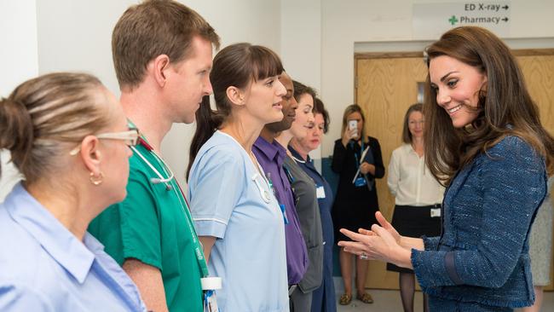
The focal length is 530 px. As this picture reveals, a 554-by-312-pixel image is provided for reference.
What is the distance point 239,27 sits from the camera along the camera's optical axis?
3434 millimetres

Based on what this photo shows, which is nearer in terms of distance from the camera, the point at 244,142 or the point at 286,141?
the point at 244,142

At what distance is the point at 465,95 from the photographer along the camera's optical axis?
58.8 inches

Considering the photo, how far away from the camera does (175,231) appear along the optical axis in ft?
3.71

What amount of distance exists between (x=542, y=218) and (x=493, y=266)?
284 centimetres

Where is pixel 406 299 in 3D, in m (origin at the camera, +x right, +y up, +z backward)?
(1.00, -1.10, -4.07)

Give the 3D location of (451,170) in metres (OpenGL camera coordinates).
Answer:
(0.54, -0.04, -1.66)

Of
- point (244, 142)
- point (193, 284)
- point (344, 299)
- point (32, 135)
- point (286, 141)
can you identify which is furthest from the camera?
point (344, 299)

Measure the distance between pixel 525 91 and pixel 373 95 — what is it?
12.3ft

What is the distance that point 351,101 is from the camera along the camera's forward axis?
200 inches

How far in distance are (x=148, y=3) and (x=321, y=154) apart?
400 cm

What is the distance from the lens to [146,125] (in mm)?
1249

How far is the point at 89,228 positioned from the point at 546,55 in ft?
16.4

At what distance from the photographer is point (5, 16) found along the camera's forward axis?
1300 millimetres

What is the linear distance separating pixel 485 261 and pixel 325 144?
12.4ft

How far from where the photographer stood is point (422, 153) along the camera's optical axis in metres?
4.34

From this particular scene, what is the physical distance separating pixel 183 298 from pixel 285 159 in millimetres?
1538

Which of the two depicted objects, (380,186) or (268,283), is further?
(380,186)

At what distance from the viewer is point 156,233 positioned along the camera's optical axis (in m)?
1.07

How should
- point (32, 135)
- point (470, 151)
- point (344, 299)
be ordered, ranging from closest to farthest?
1. point (32, 135)
2. point (470, 151)
3. point (344, 299)

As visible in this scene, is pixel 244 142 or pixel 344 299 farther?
pixel 344 299

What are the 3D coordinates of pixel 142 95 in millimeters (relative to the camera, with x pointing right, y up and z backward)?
(-314, 143, -1244)

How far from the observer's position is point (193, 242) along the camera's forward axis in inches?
47.3
